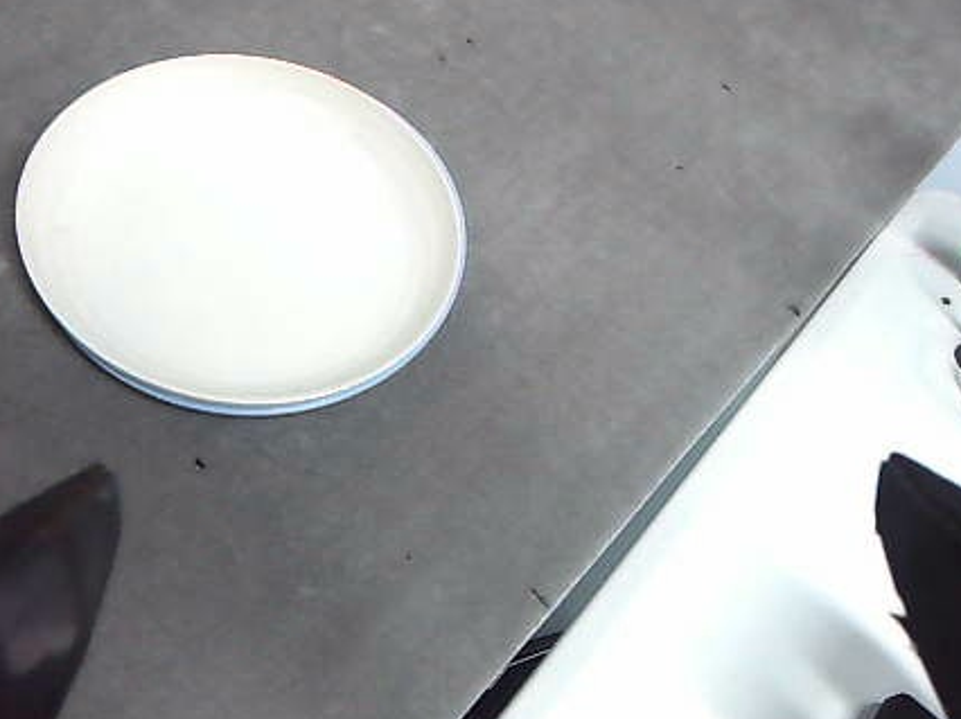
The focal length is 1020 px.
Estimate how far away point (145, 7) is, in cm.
58.1
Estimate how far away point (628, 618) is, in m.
0.455
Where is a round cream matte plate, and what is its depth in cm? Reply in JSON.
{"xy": [242, 231], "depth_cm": 51.3}
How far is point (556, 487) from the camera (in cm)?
47.9
